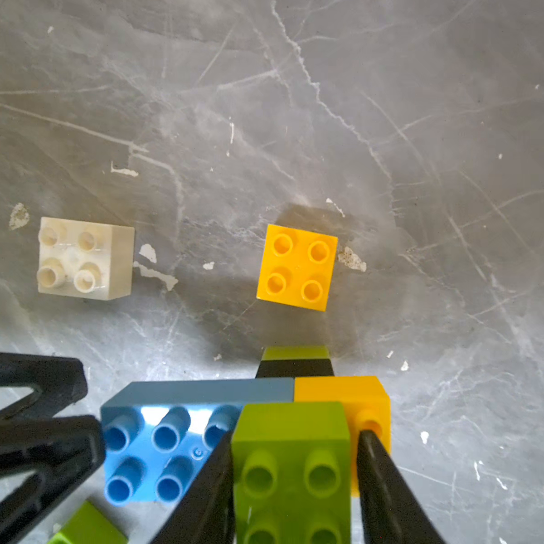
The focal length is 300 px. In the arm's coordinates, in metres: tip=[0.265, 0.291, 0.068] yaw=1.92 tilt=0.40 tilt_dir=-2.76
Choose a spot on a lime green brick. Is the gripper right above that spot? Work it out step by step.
Lime green brick: at (292, 440)
Spot straight below the gripper: (298, 445)
Error right in the image: about -0.002 m
Error up in the image: about 0.012 m
Image right, in the arm's axes = (cos(yaw), sin(yaw)) = (cos(1.92), sin(1.92)) = (-0.342, 0.940)
Image up, in the arm's axes = (-sin(yaw), cos(yaw)) = (-0.940, -0.342)
Move = error right * image right + error up * image up = -0.002 * (-0.342, 0.940) + 0.012 * (-0.940, -0.342) = (-0.011, -0.006) m
Goal = tip + move = (0.265, 0.291) + (-0.011, -0.006) = (0.254, 0.285) m
Length of the move = sqrt((-0.011)^2 + (-0.006)^2) = 0.013 m
Lined up (within 0.02 m)? 0.013 < 0.02, so yes
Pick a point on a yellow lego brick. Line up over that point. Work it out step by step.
Yellow lego brick: at (298, 252)
Spot straight below the gripper: (298, 445)
Error right in the image: about -0.001 m
Error up in the image: about 0.057 m
Image right, in the arm's axes = (cos(yaw), sin(yaw)) = (cos(1.92), sin(1.92)) = (-0.342, 0.940)
Image up, in the arm's axes = (-sin(yaw), cos(yaw)) = (-0.940, -0.342)
Move = error right * image right + error up * image up = -0.001 * (-0.342, 0.940) + 0.057 * (-0.940, -0.342) = (-0.053, -0.020) m
Goal = tip + move = (0.265, 0.291) + (-0.053, -0.020) = (0.212, 0.271) m
Length of the move = sqrt((-0.053)^2 + (-0.020)^2) = 0.057 m
Already lined up (within 0.02 m)? 0.057 >= 0.02, so no
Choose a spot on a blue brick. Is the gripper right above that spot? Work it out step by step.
Blue brick: at (165, 422)
Spot straight below the gripper: (298, 445)
Error right in the image: about -0.043 m
Error up in the image: about 0.005 m
Image right, in the arm's axes = (cos(yaw), sin(yaw)) = (cos(1.92), sin(1.92)) = (-0.342, 0.940)
Image up, in the arm's axes = (-sin(yaw), cos(yaw)) = (-0.940, -0.342)
Move = error right * image right + error up * image up = -0.043 * (-0.342, 0.940) + 0.005 * (-0.940, -0.342) = (0.010, -0.042) m
Goal = tip + move = (0.265, 0.291) + (0.010, -0.042) = (0.275, 0.249) m
Length of the move = sqrt(0.010^2 + (-0.042)^2) = 0.043 m
Lined up (within 0.02 m)? 0.043 >= 0.02, so no
